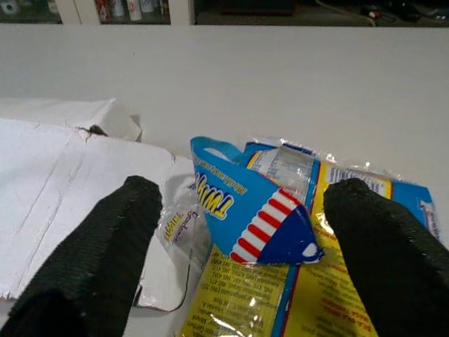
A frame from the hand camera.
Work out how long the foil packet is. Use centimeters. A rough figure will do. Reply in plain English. The longest side of the foil packet is approximately 7 centimetres.
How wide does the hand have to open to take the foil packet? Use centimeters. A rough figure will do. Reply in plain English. The real-world width of the foil packet is close to 4 centimetres.
